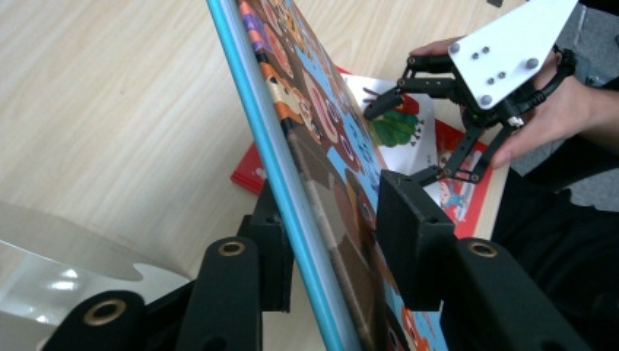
Question: Quick sanity check: the surface at (432, 209) more than 0.04 metres out from the camera? (yes/no)
Answer: Yes

Question: Work out which of the surface at (205, 110) and the surface at (478, 261) is closer to the camera.
Answer: The surface at (478, 261)

Question: Distance of the surface at (10, 174) from the lens?
Answer: About 0.291 metres

